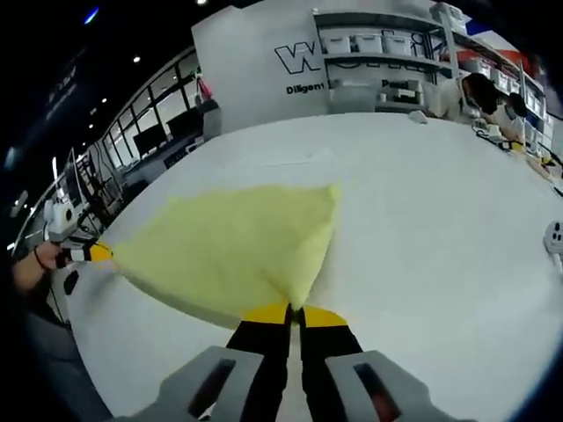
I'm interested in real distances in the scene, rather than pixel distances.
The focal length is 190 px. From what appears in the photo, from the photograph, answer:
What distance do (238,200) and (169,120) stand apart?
3997mm

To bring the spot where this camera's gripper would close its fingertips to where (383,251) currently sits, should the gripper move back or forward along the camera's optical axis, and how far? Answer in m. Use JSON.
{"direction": "forward", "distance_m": 0.050}

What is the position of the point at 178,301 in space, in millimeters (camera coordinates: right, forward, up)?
(-134, 172, -96)

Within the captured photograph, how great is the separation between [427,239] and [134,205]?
0.812 m

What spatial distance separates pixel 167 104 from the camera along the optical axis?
277.0 centimetres

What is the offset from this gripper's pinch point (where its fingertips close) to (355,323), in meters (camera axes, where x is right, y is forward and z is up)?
(0.041, 0.003, -0.030)

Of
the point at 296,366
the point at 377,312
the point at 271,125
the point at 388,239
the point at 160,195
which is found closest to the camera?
the point at 296,366

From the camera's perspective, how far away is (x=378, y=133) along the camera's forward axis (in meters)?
0.482

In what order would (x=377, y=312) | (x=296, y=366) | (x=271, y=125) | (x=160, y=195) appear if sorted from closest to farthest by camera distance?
(x=296, y=366), (x=377, y=312), (x=160, y=195), (x=271, y=125)

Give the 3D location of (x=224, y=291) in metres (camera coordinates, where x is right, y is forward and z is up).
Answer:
(-0.067, 0.165, -0.070)

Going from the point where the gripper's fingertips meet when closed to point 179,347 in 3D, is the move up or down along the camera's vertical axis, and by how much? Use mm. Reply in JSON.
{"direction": "down", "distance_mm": 75}

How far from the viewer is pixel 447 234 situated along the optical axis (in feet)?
0.554

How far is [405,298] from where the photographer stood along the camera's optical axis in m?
0.133

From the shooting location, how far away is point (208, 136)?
193.6 centimetres

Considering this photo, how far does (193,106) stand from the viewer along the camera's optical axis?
2800 mm

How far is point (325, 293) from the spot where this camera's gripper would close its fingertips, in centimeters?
3.9

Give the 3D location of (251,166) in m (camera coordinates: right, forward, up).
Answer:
(-0.102, 0.437, 0.133)

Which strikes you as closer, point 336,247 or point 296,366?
point 296,366

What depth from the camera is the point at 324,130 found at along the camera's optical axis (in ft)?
1.912

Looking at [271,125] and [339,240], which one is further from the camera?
[271,125]

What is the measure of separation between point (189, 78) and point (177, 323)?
13.556 ft

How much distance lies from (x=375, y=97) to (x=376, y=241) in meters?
1.784

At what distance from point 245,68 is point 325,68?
3.583ft

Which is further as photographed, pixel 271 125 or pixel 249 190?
pixel 271 125

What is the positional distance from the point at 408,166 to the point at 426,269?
23.8 centimetres

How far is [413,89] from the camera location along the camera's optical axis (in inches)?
58.37

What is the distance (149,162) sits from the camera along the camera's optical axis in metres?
1.692
